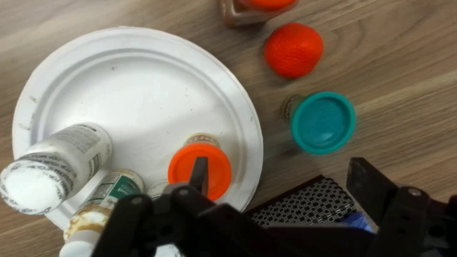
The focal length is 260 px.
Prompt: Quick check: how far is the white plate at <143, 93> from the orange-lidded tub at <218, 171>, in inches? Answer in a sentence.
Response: The 3D distance between the white plate at <143, 93> and the orange-lidded tub at <218, 171> comes to 3.9 inches.

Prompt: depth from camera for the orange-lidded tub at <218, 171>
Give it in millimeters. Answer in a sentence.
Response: Relative to the camera, the orange-lidded tub at <218, 171> sits at a depth of 209 millimeters.

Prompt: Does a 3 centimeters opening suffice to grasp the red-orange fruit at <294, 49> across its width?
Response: No

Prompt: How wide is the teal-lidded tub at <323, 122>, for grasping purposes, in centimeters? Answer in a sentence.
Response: The real width of the teal-lidded tub at <323, 122> is roughly 5.1 centimeters.

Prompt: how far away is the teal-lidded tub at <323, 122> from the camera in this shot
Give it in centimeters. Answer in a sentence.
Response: The distance from the camera to the teal-lidded tub at <323, 122> is 21.2 centimeters.

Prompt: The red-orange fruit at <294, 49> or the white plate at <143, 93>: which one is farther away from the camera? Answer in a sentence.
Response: Checking the red-orange fruit at <294, 49> against the white plate at <143, 93>, the farther from the camera turns out to be the white plate.

